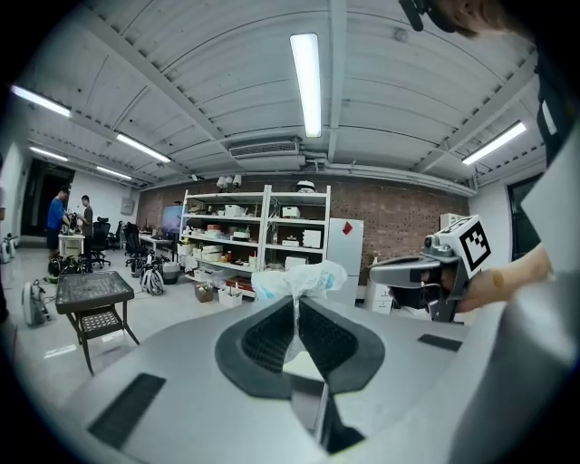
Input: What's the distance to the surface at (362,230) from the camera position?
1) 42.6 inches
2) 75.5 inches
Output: 2
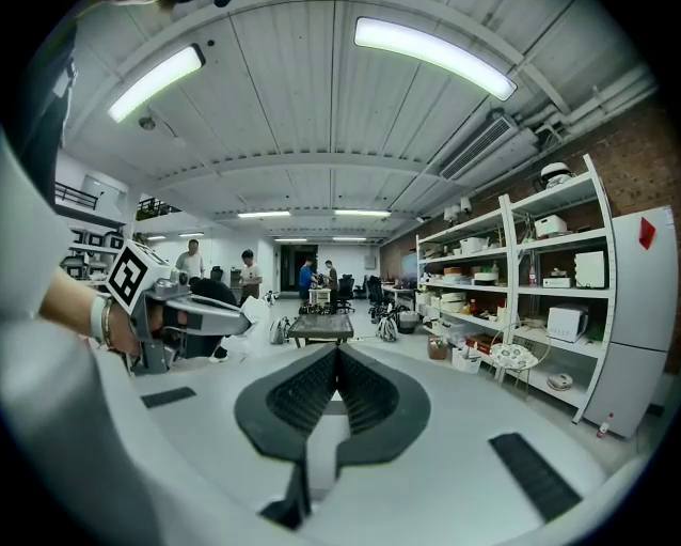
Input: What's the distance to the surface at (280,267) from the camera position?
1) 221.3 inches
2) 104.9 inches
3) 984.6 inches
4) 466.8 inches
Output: 1
